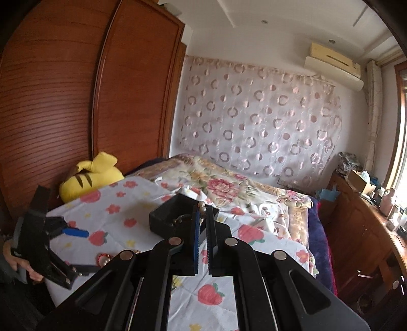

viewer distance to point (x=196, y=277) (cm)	26.2
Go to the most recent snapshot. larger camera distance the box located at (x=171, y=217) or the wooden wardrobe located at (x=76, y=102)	wooden wardrobe
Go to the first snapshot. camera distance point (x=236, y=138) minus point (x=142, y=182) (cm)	152.1
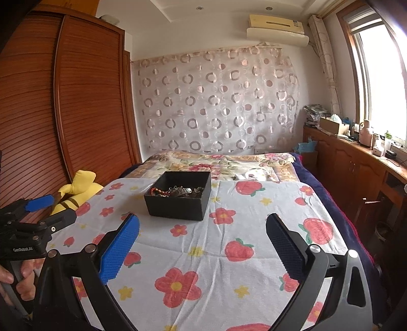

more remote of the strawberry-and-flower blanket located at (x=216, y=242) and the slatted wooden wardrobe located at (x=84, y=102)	slatted wooden wardrobe
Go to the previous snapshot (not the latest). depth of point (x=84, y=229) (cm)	29.5
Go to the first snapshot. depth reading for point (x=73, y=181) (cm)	56.0
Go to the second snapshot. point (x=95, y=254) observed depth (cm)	5.5
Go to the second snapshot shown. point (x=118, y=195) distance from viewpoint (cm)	43.6
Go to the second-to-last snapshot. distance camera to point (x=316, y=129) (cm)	156.2
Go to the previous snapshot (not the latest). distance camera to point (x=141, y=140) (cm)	121.2
